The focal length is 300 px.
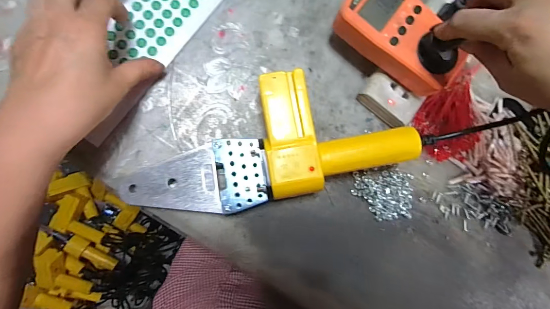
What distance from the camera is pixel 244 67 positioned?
0.320 metres

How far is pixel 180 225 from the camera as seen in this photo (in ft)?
0.990

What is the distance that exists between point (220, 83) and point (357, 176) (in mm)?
178

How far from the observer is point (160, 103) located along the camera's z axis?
302 millimetres

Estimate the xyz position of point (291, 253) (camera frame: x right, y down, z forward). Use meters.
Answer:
(0.017, 0.103, 0.314)

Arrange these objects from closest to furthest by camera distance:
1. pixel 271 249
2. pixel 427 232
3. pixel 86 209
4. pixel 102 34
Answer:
pixel 102 34, pixel 271 249, pixel 427 232, pixel 86 209

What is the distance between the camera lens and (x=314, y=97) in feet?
1.092

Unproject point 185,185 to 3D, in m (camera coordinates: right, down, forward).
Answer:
(-0.084, 0.029, 0.283)

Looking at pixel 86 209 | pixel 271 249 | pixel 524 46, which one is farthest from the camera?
pixel 86 209

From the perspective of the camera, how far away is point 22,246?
23.2cm

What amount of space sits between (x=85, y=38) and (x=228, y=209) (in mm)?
176

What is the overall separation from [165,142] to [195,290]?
0.265 metres

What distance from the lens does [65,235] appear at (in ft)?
2.752

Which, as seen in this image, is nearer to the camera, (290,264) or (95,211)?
(290,264)

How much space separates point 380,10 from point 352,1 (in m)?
0.028

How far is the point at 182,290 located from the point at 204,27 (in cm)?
37.6

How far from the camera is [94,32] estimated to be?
223 millimetres

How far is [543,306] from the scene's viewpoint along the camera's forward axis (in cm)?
37.3

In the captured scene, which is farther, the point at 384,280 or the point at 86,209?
the point at 86,209

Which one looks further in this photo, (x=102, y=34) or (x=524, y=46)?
(x=102, y=34)

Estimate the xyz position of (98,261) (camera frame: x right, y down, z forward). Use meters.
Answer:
(-0.505, 0.306, 0.861)

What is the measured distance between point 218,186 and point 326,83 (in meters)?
0.164

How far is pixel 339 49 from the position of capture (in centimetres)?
33.8
